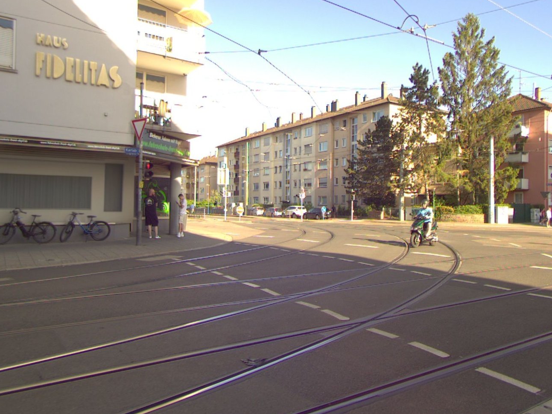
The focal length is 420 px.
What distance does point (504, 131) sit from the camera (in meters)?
48.2

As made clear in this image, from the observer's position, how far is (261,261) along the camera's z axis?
9582 mm

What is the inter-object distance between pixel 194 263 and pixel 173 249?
262 cm

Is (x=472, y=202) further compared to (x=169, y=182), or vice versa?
(x=472, y=202)

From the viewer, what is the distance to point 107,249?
11.7 metres

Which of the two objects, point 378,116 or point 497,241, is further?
point 378,116

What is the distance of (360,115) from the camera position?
5952 centimetres

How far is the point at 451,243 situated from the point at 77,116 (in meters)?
13.2

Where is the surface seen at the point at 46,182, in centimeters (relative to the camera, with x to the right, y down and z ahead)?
(-784, -80, 1404)

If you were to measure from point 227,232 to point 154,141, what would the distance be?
228 inches

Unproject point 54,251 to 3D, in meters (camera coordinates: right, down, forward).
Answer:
(-5.89, 1.13, 10.98)

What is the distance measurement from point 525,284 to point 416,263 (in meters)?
2.44

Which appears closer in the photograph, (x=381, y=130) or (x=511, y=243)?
(x=511, y=243)

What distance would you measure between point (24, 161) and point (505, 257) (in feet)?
48.8

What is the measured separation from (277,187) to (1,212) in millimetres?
65713

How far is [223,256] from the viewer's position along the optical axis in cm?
1057

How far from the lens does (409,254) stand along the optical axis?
11.6 m

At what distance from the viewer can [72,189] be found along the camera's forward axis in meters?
14.5

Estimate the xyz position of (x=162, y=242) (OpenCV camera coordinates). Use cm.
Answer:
(-371, 112, 1357)

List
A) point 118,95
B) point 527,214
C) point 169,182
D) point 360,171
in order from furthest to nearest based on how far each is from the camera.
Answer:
point 360,171 > point 527,214 > point 169,182 > point 118,95

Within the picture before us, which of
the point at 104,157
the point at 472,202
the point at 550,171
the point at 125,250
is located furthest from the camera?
the point at 550,171

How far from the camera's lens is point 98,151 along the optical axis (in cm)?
1501

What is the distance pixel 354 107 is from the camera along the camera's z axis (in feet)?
200
